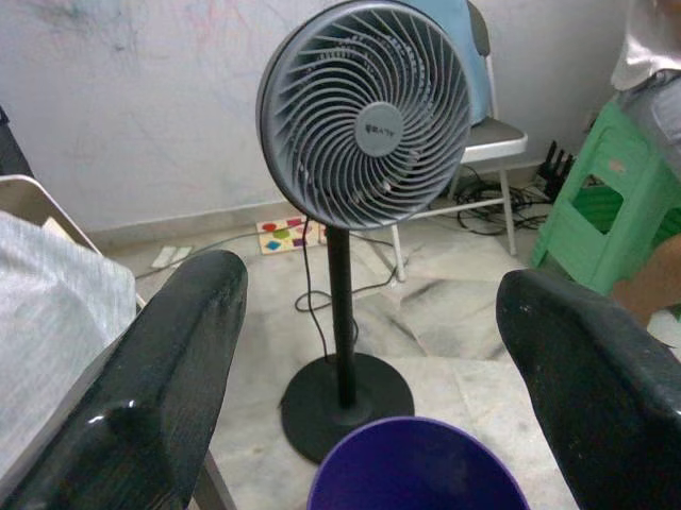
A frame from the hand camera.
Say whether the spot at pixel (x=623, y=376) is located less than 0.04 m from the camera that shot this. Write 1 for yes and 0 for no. 0
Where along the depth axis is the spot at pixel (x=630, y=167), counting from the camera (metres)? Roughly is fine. The spot at pixel (x=630, y=167) sits about 1.01 m away.
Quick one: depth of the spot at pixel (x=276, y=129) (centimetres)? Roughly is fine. Roughly 47 cm from the viewpoint.
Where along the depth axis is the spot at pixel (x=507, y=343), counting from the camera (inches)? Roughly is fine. Around 4 in.
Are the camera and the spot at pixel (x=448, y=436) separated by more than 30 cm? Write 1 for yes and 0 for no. 1
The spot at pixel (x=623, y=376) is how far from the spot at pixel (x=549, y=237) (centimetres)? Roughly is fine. It comes to 135 cm.
